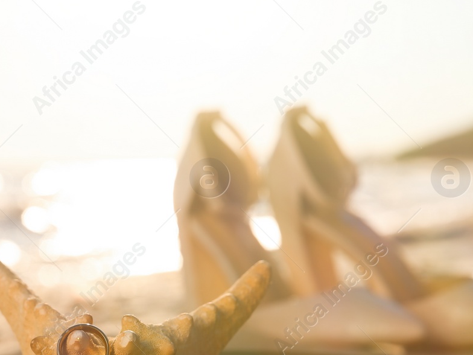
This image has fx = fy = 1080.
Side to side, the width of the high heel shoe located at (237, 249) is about 66 mm.
